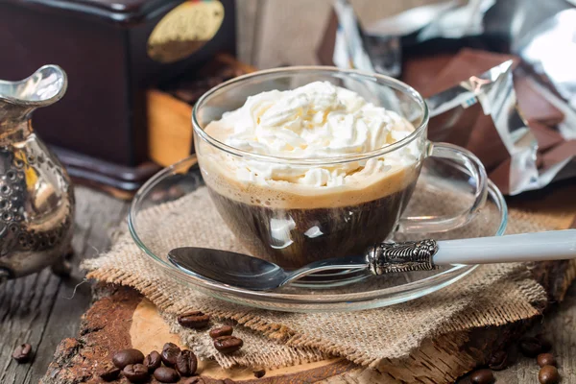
longest side of the cream swirl (inches) = 3.1
longest side of the glass saucer (inches) = 6.0
longest side of the glass coffee cup (inches) = 4.4
